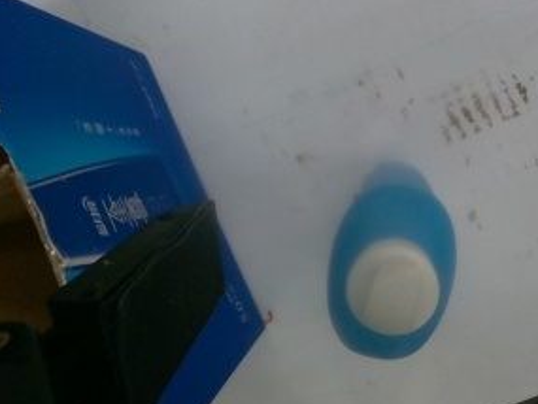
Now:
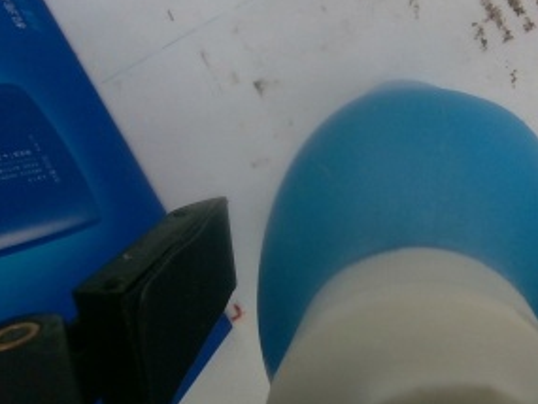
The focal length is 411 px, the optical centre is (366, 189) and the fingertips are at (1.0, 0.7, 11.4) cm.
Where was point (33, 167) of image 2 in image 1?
[159, 206]
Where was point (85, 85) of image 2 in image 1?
[184, 153]
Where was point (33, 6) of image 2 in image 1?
[160, 103]
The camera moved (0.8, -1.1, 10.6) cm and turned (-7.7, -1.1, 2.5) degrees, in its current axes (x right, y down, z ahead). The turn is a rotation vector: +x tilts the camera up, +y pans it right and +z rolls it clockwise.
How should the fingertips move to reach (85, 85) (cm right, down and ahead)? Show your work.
In image 1: (184, 153)
Lens distortion: small
Without the rotation = (184, 153) rotated by (7.7, 1.1, -2.5) degrees = (187, 105)
Parallax in x = 187 - 85 = 102 px
Pixels from centre = 187 - 366 = -179 px
Depth = (focal length * move right - pixels from centre * move ahead) / parallax = (411 * 0.8 - (-179) * 10.6) / 102 = (328.8 - (-1897.4)) / 102 = 2226.2 / 102 = 21.8 cm
Right of the camera = (x - centre x) * depth / focal length = (85 - 366) * 21.8 / 411 = -14.9 cm
Down from the camera = (y - centre y) * depth / focal length = (85 - 189) * 21.8 / 411 = -5.5 cm
From the fingertips = (right, down, depth) - fingertips = (-14.9, -5.5, 21.8) - (1.0, 0.7, 11.4) = (-15.9, -6.2, 10.4) cm
Between the fingers? no
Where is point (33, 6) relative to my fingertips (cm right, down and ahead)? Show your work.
In image 1: (160, 103)
Lens distortion: small
Without the rotation = (160, 103) rotated by (7.7, 1.1, -2.5) degrees = (158, 54)
Parallax in x = 158 - 33 = 125 px
Pixels from centre = 158 - 366 = -208 px
Depth = (focal length * move right - pixels from centre * move ahead) / parallax = (411 * 0.8 - (-208) * 10.6) / 125 = (328.8 - (-2204.8)) / 125 = 2533.6 / 125 = 20.3 cm
Right of the camera ~ -16.7 cm
Down from the camera ~ -9.1 cm
From the fingertips = (right, down, depth) - fingertips = (-16.7, -9.1, 20.3) - (1.0, 0.7, 11.4) = (-17.7, -9.8, 8.9) cm
Between the fingers? no
